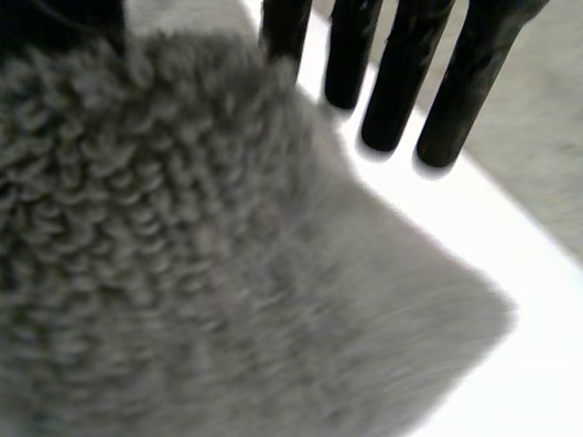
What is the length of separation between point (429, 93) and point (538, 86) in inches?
5.95

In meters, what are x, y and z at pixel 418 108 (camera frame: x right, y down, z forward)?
(0.203, -0.176, 0.690)

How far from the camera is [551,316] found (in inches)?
19.85

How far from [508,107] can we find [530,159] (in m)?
0.087

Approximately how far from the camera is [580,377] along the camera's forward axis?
464 millimetres

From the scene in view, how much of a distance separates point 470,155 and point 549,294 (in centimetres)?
24.9

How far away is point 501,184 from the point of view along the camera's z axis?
68.9 centimetres

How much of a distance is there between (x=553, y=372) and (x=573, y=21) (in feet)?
1.501

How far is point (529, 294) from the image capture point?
1.654 ft

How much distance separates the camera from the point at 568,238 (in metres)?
0.679

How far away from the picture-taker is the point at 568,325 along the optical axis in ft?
1.692

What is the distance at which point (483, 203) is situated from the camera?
597 millimetres

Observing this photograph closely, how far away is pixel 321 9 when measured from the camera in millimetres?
696

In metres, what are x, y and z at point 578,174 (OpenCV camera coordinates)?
(0.424, -0.065, 0.642)

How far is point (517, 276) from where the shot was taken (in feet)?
1.690

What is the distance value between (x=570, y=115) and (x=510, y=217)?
16.9cm

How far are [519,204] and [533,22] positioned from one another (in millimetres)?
267

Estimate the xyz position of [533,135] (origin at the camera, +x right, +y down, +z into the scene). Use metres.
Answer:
(0.362, -0.124, 0.646)
